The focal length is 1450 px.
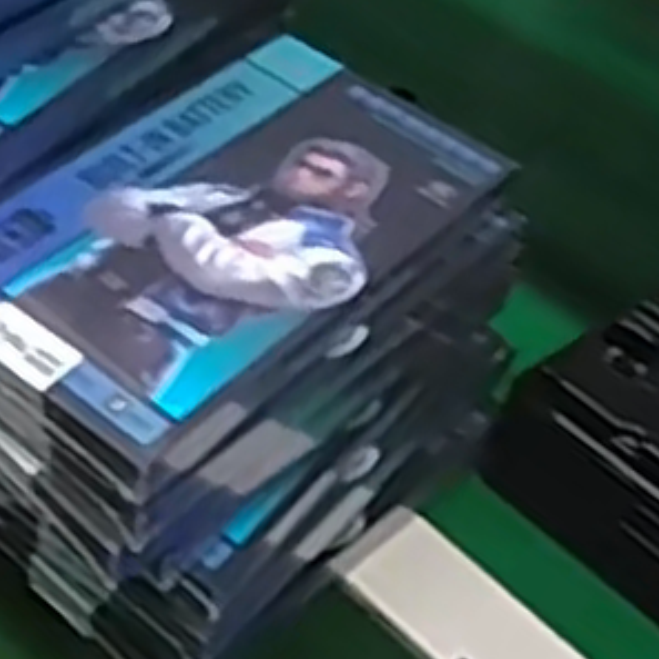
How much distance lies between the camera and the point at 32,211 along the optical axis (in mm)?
392

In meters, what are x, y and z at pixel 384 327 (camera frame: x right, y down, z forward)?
(0.015, -0.001, 0.408)

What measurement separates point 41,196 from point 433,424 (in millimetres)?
169

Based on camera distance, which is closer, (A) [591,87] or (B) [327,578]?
(B) [327,578]

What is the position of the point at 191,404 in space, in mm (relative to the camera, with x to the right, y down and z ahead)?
(-33, 18, 352)

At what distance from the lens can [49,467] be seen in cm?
36.9

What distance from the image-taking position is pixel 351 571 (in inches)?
19.21

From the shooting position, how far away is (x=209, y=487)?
1.218ft

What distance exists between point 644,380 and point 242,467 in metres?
0.191

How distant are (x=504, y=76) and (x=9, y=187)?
580 mm

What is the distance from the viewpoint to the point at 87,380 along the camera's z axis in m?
0.351

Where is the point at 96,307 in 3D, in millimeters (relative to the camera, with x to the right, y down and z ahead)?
(-60, -6, 369)

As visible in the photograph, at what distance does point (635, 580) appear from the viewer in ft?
1.637

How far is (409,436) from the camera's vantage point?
47.8cm

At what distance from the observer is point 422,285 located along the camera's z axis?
0.416m

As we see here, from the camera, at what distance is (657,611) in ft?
1.636

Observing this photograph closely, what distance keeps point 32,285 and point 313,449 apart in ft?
0.314

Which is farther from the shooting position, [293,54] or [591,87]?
[591,87]

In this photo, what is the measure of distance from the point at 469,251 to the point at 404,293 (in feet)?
0.112

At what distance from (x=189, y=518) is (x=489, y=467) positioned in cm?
18.1
